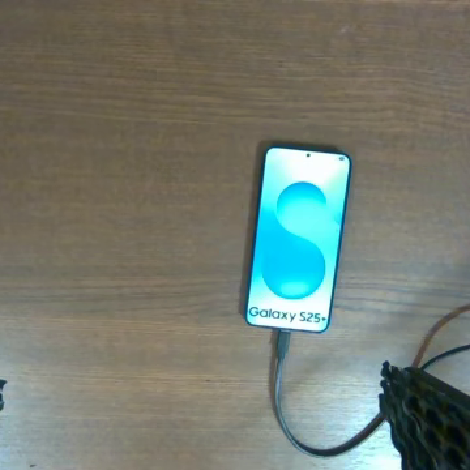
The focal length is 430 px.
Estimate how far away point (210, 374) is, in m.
0.390
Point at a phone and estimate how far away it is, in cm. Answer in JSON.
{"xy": [304, 189], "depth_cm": 36.6}
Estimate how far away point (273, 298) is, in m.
0.376
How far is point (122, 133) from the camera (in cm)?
36.8
